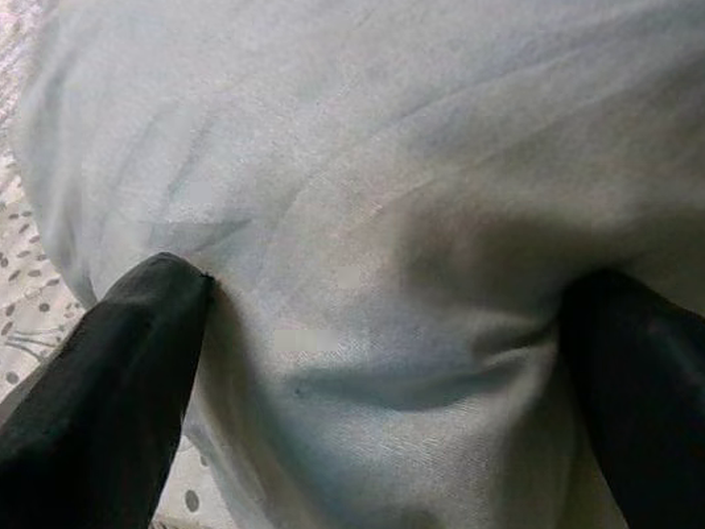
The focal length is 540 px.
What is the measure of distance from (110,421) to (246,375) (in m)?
0.033

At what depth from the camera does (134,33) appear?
0.418ft

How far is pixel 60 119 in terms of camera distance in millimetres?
148

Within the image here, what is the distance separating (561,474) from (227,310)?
0.203 ft

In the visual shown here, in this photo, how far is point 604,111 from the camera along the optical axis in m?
0.073

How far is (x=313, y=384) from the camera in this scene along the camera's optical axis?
8.6 cm

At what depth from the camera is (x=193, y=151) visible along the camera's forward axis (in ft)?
0.324

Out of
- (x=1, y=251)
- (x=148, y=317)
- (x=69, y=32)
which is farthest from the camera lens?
(x=1, y=251)

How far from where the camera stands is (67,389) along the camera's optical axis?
6.0 cm

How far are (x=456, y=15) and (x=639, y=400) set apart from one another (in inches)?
2.35

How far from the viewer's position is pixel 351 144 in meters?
0.080

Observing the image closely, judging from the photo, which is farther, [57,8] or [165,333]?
[57,8]

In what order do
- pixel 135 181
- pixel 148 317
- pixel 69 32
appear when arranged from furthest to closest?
1. pixel 69 32
2. pixel 135 181
3. pixel 148 317

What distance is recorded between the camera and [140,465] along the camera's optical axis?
0.071 m

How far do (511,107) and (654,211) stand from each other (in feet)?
0.082

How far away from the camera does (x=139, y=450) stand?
69 mm

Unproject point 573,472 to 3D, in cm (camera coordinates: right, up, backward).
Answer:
(3.7, -3.5, -9.1)

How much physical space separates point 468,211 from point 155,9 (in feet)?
0.313

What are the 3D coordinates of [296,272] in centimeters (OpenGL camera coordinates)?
(-0.9, -0.1, -8.6)

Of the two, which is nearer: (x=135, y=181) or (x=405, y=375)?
(x=405, y=375)

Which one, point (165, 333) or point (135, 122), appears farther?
point (135, 122)

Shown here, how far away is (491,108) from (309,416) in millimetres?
55

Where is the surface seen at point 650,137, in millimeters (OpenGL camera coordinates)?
(40, 17, -74)
